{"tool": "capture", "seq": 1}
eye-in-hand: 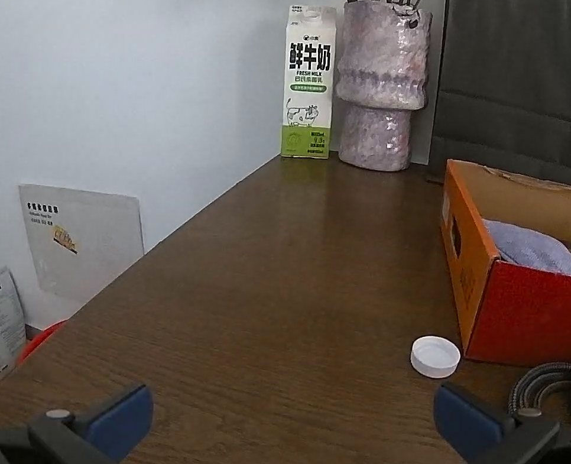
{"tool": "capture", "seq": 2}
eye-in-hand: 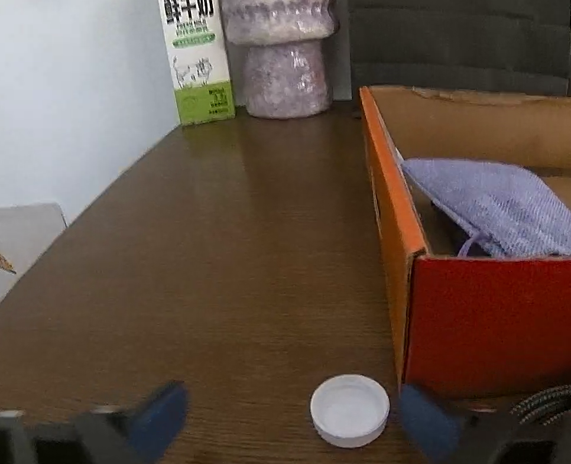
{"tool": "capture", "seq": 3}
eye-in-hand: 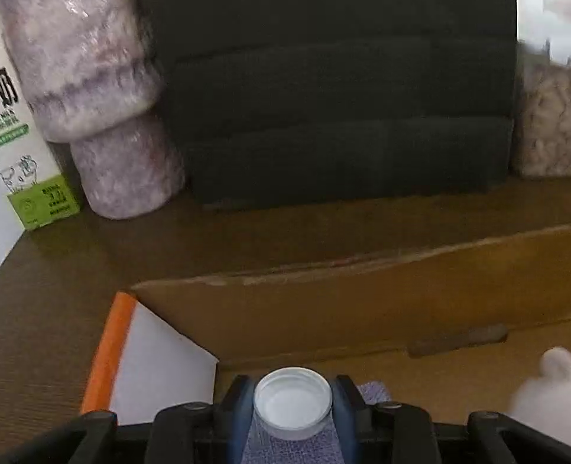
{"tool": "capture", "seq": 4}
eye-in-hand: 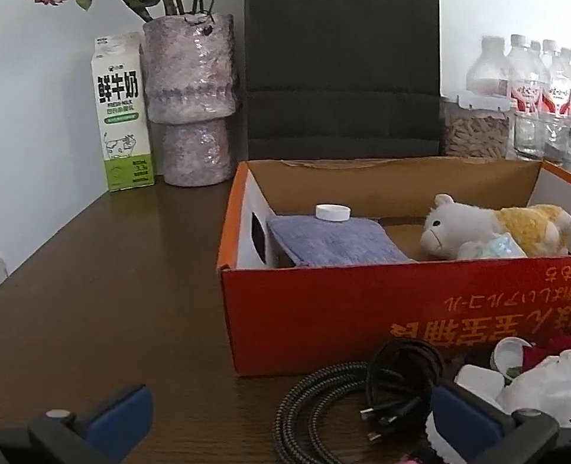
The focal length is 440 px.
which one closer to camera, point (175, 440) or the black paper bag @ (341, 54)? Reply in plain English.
Point (175, 440) is nearer the lens.
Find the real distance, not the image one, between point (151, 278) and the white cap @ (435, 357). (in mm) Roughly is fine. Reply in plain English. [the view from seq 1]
221 millimeters
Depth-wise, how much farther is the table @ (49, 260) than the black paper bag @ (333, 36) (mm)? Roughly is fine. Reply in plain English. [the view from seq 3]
Approximately 89 millimeters.
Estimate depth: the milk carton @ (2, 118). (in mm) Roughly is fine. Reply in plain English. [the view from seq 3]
Estimated at 349 millimeters.
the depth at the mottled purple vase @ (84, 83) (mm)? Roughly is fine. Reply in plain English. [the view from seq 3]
The depth is 302 millimeters.
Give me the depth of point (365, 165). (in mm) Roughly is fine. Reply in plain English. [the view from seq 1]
I'd say 628 millimeters.
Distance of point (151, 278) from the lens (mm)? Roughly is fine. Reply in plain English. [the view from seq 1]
I'd estimate 338 millimeters.
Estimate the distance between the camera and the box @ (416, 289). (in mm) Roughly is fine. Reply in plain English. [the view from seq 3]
Looks like 203 millimeters.
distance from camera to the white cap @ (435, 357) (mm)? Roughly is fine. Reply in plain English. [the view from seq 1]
The white cap @ (435, 357) sits about 243 millimeters away.
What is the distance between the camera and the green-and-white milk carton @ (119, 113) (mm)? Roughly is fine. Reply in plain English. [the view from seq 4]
Somewhere near 592 millimeters.
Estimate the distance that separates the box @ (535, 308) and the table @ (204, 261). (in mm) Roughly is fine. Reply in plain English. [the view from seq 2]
About 199 millimeters, straight-line.
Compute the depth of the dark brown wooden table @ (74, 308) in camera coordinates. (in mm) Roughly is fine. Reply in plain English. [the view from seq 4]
About 331 millimeters.
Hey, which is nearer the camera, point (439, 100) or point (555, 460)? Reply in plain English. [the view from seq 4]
Point (555, 460) sits closer.
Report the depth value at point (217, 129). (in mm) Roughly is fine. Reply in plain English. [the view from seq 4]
It's roughly 600 millimeters from the lens.
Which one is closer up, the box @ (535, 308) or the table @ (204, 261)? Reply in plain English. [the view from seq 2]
Should be the box.
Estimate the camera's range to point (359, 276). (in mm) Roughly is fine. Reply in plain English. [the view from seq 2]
244 millimeters or so.
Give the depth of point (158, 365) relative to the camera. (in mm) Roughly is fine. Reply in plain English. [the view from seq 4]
Maybe 263 millimeters.
